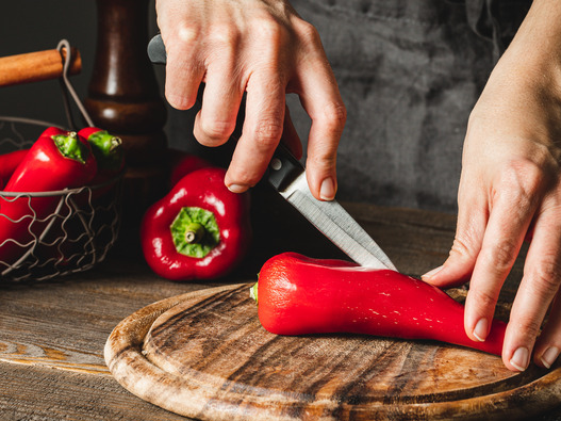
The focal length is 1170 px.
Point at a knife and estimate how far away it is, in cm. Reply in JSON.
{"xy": [303, 198], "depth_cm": 79.3}
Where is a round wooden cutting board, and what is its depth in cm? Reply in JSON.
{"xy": [318, 376], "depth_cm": 72.8}
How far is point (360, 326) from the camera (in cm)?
79.3
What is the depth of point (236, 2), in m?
0.747
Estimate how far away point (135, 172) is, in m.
1.017
